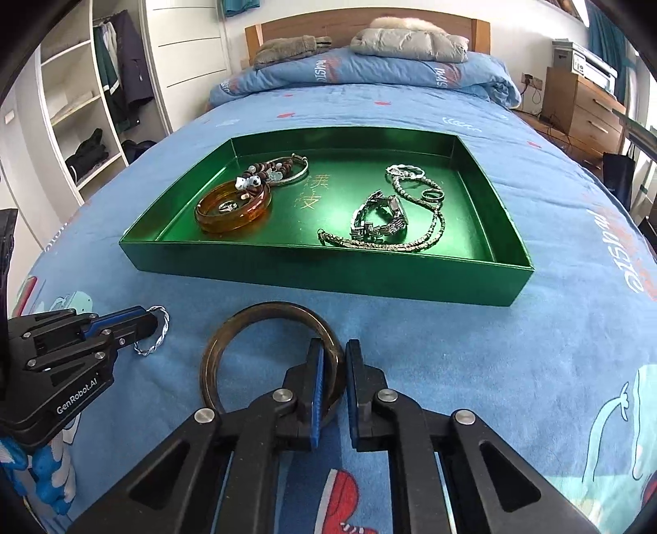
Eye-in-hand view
- Say whether the surface at 442,453 is located less than 3 centimeters from the camera that shot this.
- nope
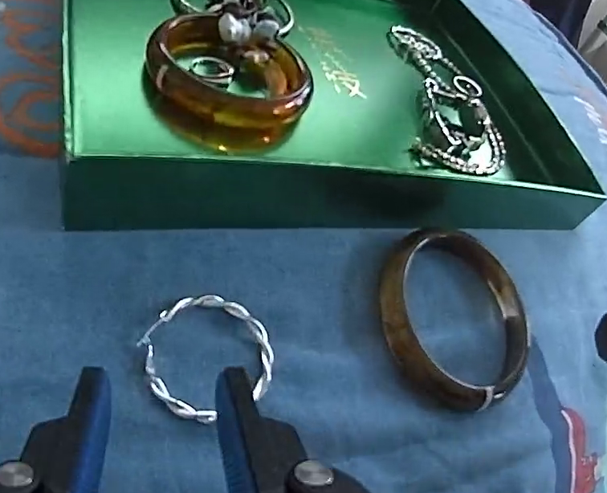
- Say whether the surface at 499,329 is located less than 46 centimeters from the camera that shot this.
- yep
